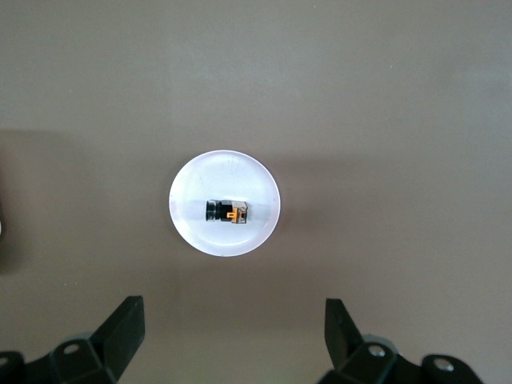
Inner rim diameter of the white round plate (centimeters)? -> 17.5 cm
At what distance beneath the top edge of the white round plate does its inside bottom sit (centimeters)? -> 1.5 cm
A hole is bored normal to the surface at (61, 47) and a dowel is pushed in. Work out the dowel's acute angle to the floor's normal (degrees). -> 0 deg
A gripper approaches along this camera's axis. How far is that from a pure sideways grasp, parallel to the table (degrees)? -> 76 deg
